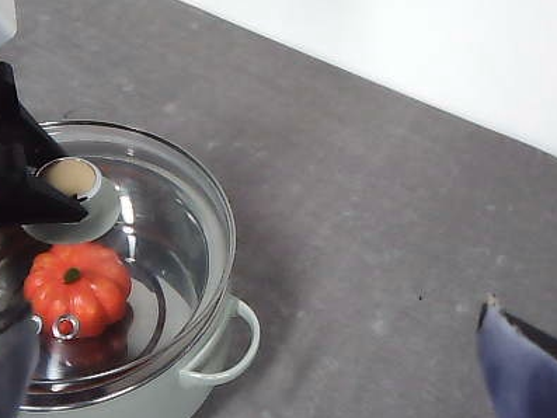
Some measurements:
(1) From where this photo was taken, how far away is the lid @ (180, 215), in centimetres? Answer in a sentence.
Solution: Relative to the camera, the lid @ (180, 215) sits at a depth of 53.4 centimetres.
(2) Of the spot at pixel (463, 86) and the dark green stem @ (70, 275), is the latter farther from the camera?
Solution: no
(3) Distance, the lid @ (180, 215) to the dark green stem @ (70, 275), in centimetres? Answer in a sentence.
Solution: Measured in 3D, the distance from the lid @ (180, 215) to the dark green stem @ (70, 275) is 10.5 centimetres.
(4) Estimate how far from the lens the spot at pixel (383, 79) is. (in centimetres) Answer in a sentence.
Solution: In camera coordinates, the spot at pixel (383, 79) has a depth of 83.6 centimetres.
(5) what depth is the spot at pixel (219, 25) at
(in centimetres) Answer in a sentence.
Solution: The distance from the camera to the spot at pixel (219, 25) is 88.3 centimetres.
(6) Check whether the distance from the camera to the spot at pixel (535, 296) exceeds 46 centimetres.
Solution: yes
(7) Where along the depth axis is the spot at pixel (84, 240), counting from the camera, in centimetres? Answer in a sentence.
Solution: The spot at pixel (84, 240) sits 45.4 centimetres from the camera.
